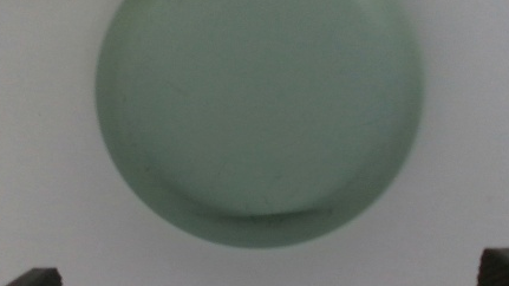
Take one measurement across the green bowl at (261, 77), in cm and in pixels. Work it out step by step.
Real size ~ 18.8 cm
Opposite edges: (97, 101), (421, 101)
Size in the image = 421 - 97 = 324 px
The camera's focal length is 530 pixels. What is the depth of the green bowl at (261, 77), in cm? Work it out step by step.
Depth = focal length * real size / size in the image = 530 * 18.8 / 324 = 30.8 cm
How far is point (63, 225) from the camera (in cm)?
31.6
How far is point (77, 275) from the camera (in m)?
0.314
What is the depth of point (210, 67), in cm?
31.8
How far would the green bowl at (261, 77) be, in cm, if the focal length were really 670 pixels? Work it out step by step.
Depth = focal length * real size / size in the image = 670 * 18.8 / 324 = 38.9 cm
